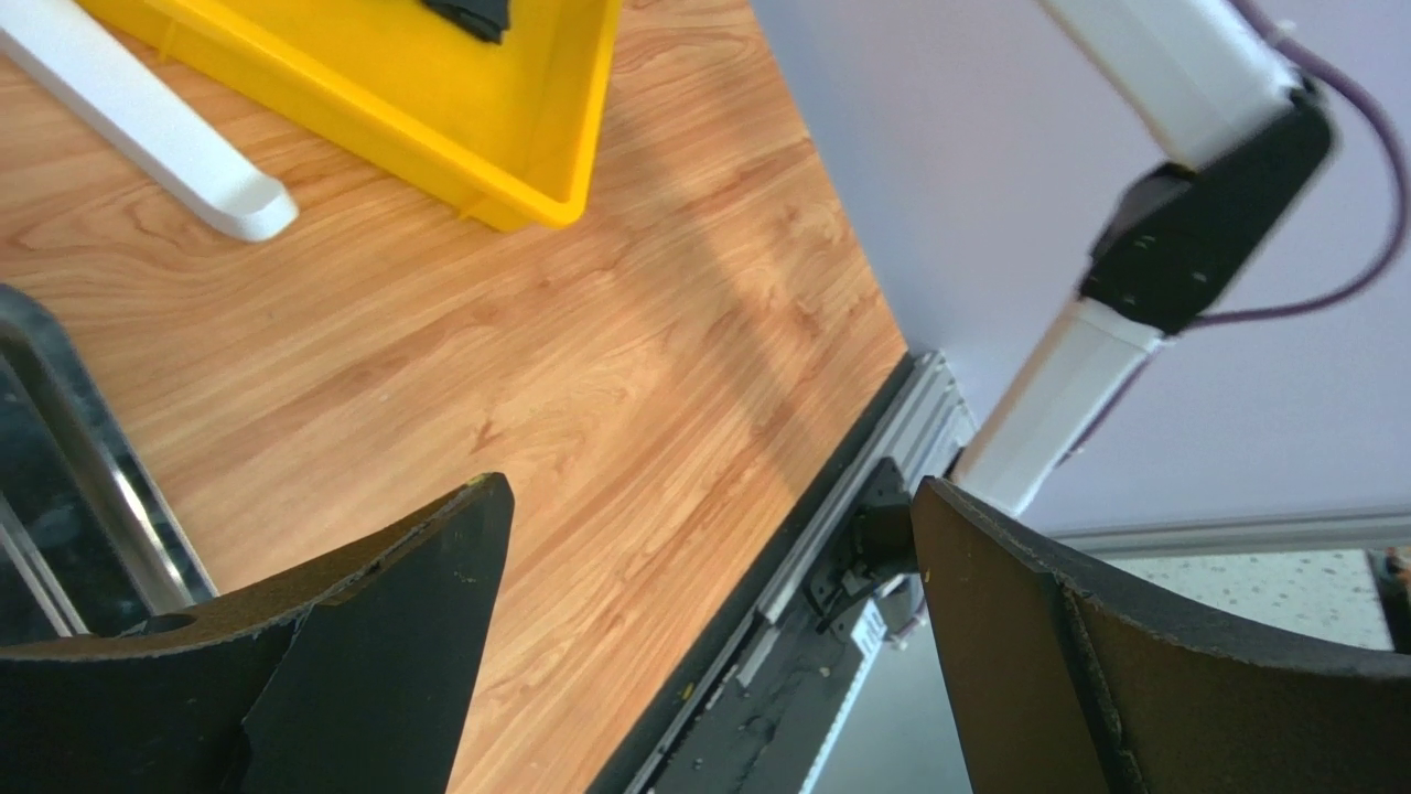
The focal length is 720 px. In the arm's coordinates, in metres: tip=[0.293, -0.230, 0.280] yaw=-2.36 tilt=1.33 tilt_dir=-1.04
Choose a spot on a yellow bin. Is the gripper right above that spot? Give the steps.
Yellow bin: at (472, 114)
Where the gripper would land: (300, 582)
Gap right in the picture ~ 0.041 m
Gap up in the picture ~ 0.288 m
Picture right, in the arm's axes = (cos(yaw), sin(yaw)) = (cos(-2.36), sin(-2.36)) = (-0.710, -0.704)
Picture up, in the arm's axes = (-sin(yaw), cos(yaw)) = (0.704, -0.710)
Move = gap right * picture right + gap up * picture up = 0.041 * (-0.710, -0.704) + 0.288 * (0.704, -0.710) = (0.174, -0.233) m
Goal = tip + move = (0.293, -0.230) + (0.174, -0.233) = (0.467, -0.463) m
Length of the move = sqrt(0.174**2 + (-0.233)**2) = 0.291 m
Lined up (within 0.02 m)? 0.291 >= 0.02, so no
